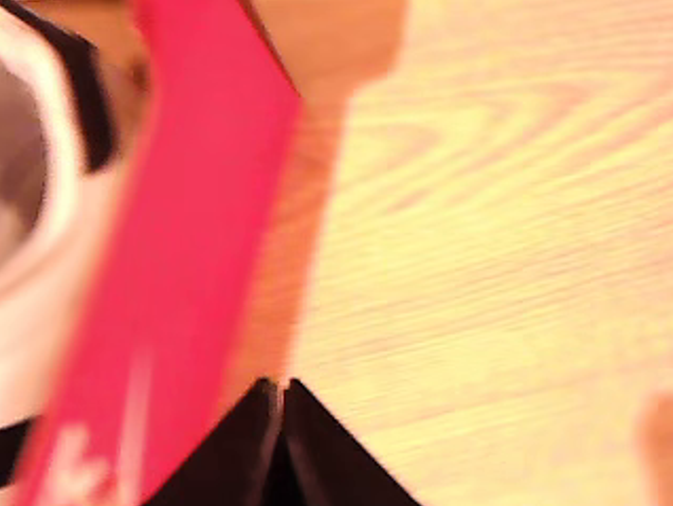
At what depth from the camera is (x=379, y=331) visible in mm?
289

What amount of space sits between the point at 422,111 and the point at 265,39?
5.8 cm

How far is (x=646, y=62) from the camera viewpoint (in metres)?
0.304

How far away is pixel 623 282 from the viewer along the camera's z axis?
0.895ft

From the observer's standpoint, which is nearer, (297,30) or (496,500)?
(496,500)

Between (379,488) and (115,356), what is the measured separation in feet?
0.474

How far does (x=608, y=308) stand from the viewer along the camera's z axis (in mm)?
271

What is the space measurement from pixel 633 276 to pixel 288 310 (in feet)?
0.333

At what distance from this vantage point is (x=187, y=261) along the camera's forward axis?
0.266 m

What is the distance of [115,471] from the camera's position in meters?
0.234

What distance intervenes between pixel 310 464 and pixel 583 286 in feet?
0.609

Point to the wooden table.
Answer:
(591, 178)

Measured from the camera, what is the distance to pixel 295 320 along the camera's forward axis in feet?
0.984

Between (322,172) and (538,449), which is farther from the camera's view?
(322,172)

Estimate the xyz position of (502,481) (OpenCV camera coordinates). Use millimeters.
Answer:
(43, 59, 258)

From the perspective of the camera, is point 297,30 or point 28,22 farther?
point 297,30

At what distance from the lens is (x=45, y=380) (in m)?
0.229

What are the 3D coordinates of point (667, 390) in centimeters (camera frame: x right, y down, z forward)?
(8.4, 3.5, 25.6)
